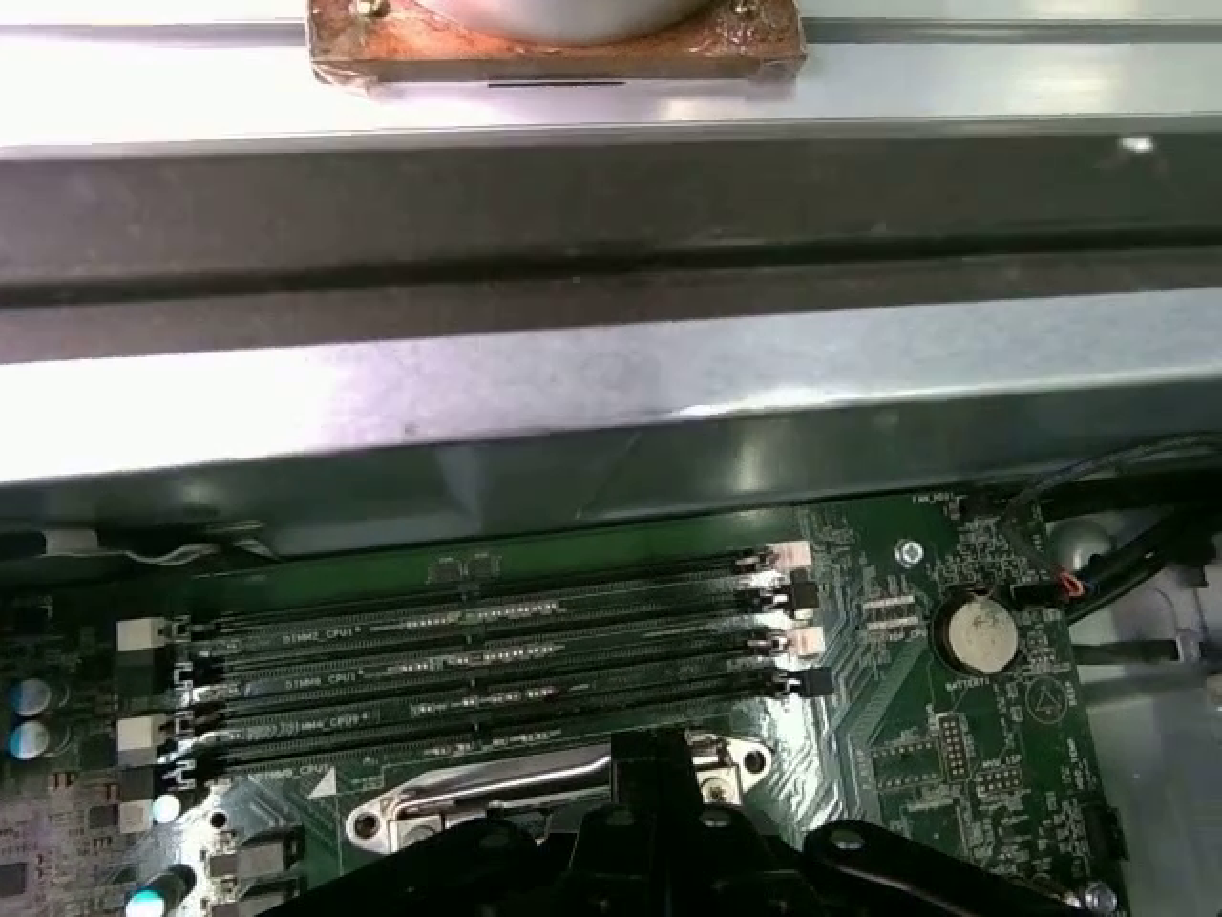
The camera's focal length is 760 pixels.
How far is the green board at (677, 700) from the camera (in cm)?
19.0
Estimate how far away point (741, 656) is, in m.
0.191
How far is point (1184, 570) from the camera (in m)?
0.236
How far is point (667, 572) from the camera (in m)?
0.193
